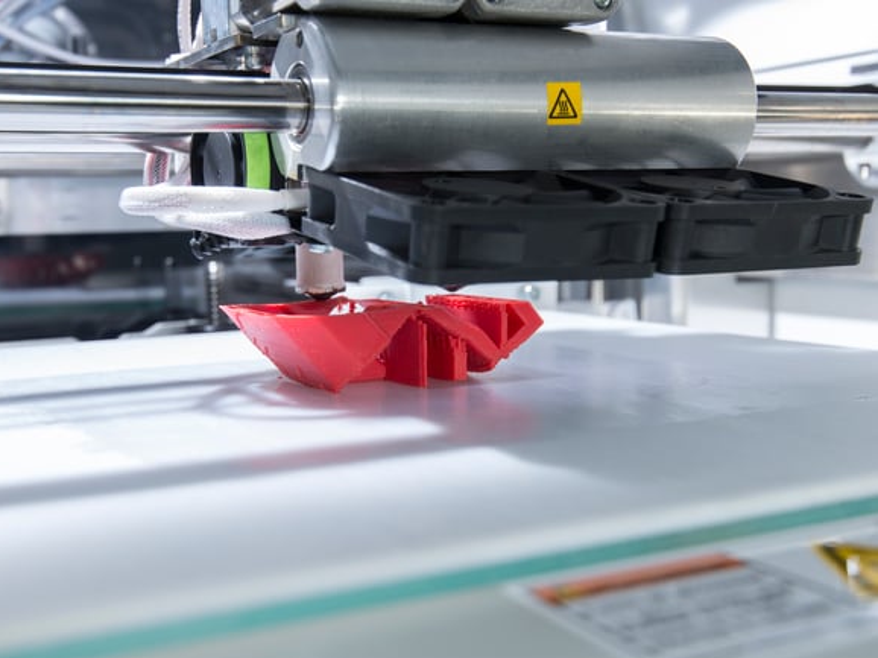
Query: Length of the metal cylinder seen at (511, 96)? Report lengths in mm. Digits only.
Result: 82
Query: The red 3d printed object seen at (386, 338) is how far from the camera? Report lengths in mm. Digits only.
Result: 306
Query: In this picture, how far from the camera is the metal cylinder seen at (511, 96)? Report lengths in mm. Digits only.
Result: 286
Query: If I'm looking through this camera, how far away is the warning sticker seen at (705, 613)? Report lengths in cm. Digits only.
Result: 21.8
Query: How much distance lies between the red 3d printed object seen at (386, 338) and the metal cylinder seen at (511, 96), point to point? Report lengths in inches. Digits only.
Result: 2.0
